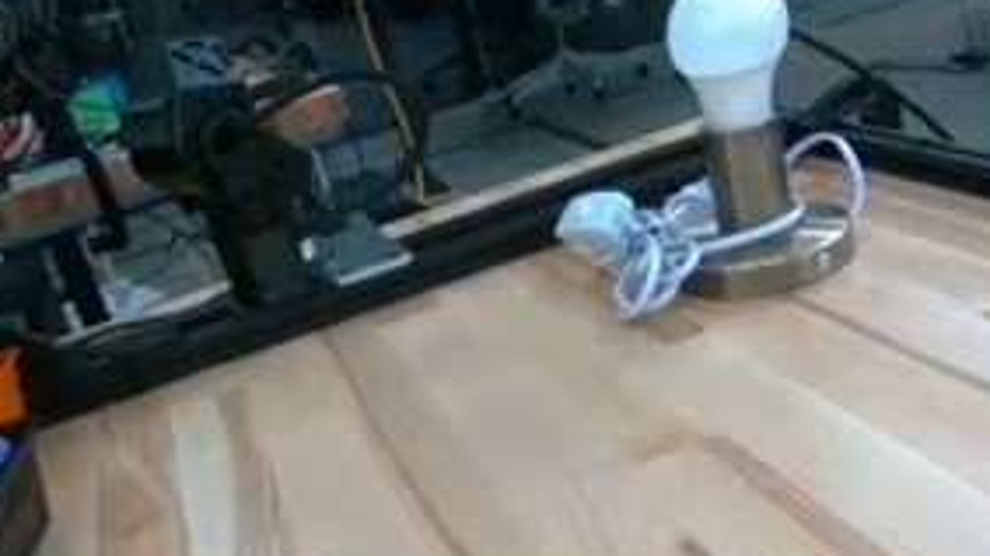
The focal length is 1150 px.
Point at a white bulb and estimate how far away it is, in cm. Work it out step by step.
Pixel: (732, 12)
Endpoints: (664, 36), (777, 59)
Size in the image = √((777 - 664)² + (59 - 36)²) = 115 px
Physical size ≈ 5.8 cm
Distance from the camera = focal length × physical size / size in the image = 1150 × 5.8 / 115 = 58.0 cm
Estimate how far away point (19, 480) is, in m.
0.513
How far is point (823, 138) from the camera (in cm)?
72.5
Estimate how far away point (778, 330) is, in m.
0.537
